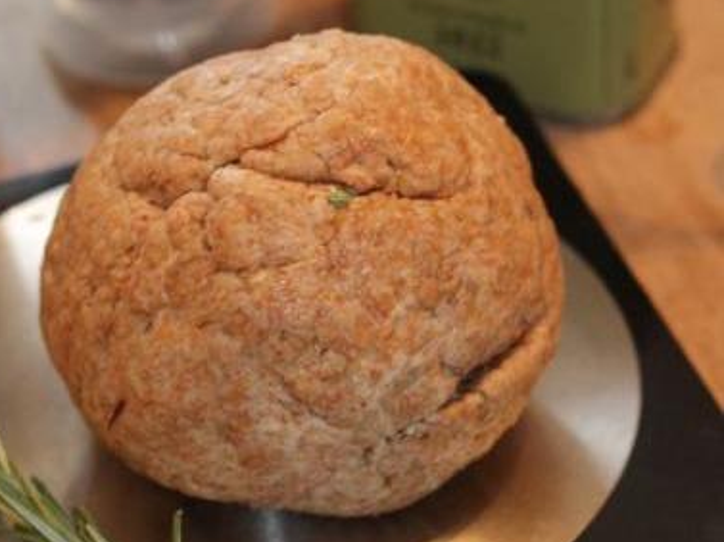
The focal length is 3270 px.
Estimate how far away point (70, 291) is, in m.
0.71
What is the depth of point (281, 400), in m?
0.68
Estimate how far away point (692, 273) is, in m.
0.82
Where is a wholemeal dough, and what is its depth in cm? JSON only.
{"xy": [304, 277], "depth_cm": 67.8}
